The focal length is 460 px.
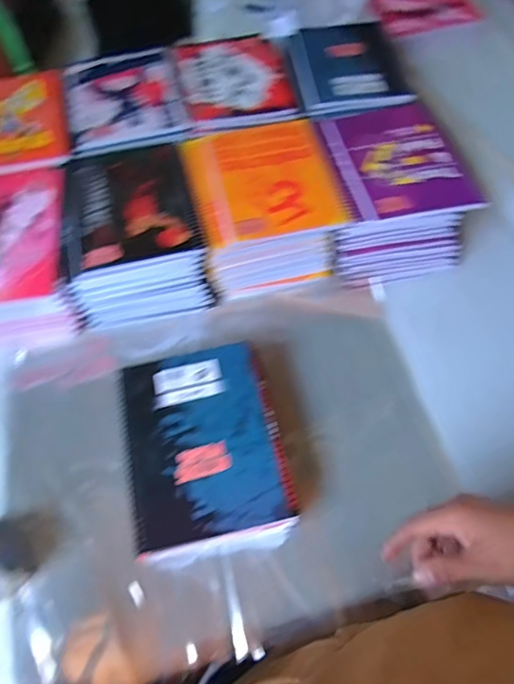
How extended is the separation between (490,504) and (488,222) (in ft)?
1.631

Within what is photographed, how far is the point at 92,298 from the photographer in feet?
1.821

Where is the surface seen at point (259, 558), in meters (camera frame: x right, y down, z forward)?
(0.002, 0.223, 0.472)

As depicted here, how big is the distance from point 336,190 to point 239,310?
0.643 ft

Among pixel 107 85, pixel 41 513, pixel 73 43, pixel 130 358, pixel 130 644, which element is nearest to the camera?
pixel 130 644

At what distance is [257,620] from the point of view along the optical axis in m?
0.444

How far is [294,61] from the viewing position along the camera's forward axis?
709mm

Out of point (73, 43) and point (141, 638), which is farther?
point (73, 43)

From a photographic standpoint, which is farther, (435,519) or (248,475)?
(248,475)

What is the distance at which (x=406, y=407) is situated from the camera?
0.538 m

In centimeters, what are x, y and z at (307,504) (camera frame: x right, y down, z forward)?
(5.9, 19.0, 53.3)

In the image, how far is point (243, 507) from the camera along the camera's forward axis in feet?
1.431

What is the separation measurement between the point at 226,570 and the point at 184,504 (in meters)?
0.089

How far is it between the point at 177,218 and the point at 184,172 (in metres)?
0.082

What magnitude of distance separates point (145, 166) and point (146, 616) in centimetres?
52.4

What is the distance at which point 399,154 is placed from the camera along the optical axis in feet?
1.965

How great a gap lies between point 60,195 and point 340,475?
49.1 cm

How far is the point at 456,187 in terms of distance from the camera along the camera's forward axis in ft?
1.916

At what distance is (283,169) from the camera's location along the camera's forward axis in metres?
0.583

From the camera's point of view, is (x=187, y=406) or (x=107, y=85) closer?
(x=187, y=406)

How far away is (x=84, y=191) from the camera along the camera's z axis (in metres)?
0.571

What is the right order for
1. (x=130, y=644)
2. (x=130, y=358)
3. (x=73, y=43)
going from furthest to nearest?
(x=73, y=43)
(x=130, y=358)
(x=130, y=644)

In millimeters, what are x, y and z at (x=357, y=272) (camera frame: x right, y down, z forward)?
(134, -93, 611)
